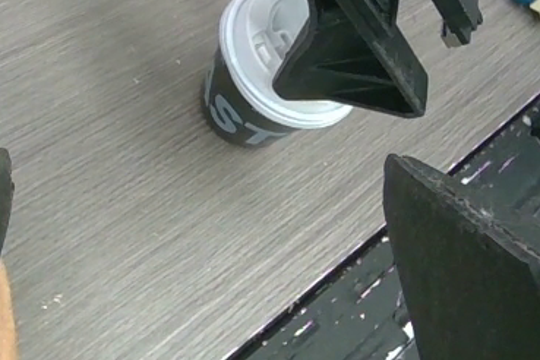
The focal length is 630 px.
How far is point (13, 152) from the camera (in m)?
0.38
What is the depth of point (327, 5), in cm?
24.7
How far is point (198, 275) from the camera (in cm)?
38.6
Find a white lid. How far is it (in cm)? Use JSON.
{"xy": [264, 19], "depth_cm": 34.7}
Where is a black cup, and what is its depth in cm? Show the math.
Position in the image: (239, 125)
Edge pixels: (205, 79), (268, 144)
Size in pixels = sqrt((268 - 205)**2 + (144 - 79)**2) = 91 px
Actual size ~ 5.6 cm
Distance = focal length * actual size / size in pixels = 630 * 5.6 / 91 = 38.8 cm
